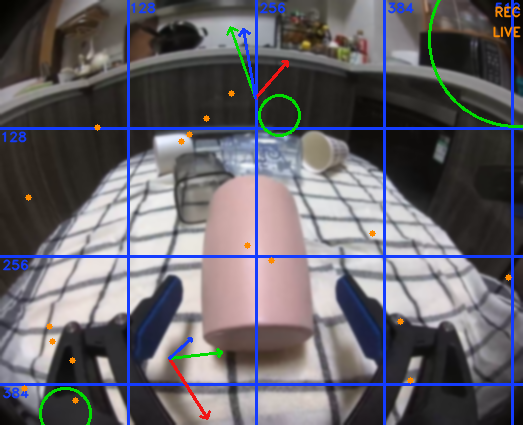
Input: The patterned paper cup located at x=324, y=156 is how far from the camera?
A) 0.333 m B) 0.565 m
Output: A)
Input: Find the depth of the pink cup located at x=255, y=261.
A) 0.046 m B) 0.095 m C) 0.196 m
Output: B)
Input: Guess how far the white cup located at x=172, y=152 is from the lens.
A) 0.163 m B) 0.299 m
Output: B)
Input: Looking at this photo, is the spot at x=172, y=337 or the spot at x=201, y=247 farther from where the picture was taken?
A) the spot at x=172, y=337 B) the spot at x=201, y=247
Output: B)
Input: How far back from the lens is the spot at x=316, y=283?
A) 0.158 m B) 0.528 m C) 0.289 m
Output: A)
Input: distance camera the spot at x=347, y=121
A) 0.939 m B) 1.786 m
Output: A)
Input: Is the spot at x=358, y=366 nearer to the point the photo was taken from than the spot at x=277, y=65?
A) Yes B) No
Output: A)
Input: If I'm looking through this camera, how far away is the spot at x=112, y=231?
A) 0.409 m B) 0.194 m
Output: B)
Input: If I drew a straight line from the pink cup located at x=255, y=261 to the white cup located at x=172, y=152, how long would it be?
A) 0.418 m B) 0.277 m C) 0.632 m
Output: B)
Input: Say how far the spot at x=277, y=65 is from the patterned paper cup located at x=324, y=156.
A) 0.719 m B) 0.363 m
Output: A)
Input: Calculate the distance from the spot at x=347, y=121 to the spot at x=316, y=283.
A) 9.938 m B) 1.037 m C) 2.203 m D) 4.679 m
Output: B)
